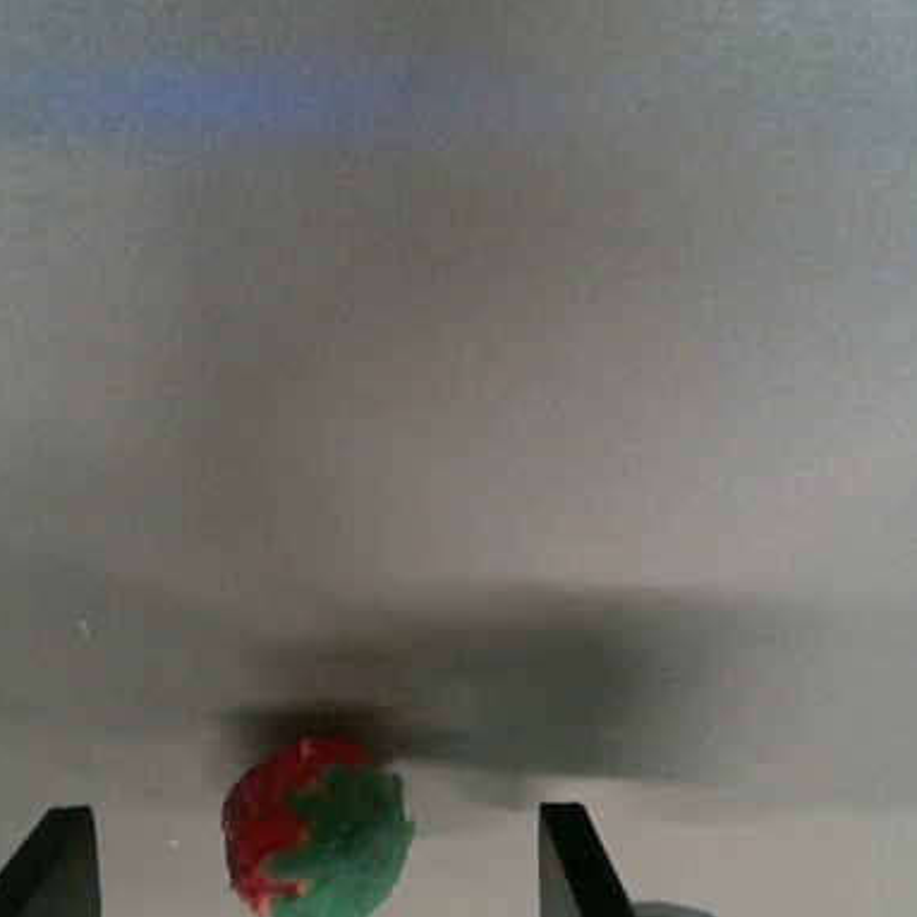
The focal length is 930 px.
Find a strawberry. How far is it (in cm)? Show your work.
Position in the image: (317, 829)
Edges: (250, 906), (378, 767)
Size in the image = sqrt((378 - 250)^2 + (906 - 767)^2) = 189 px
Physical size ≈ 3.0 cm
Depth = focal length * physical size / size in the image = 930 * 3.0 / 189 = 14.8 cm
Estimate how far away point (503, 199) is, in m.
0.111
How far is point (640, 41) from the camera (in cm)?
10.0
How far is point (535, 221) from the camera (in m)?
0.112
